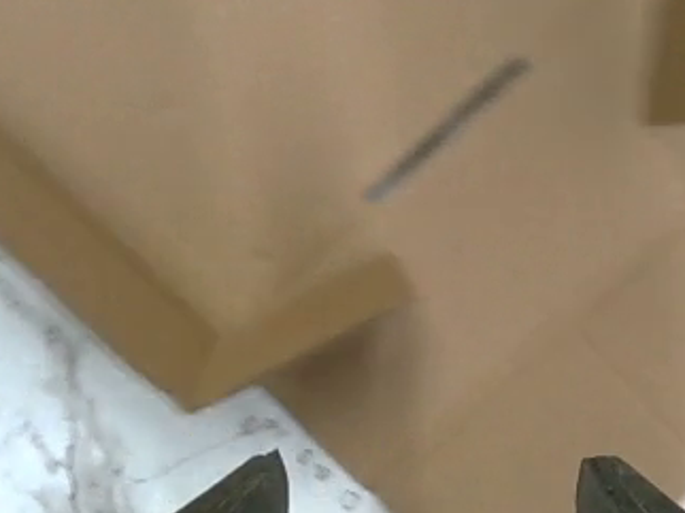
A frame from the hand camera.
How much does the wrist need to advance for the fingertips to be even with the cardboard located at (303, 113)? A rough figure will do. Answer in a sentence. To be level with the cardboard located at (303, 113), the gripper must still advance 13 cm.
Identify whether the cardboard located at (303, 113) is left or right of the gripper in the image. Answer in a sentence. In this image, the cardboard located at (303, 113) sits on the gripper's left.
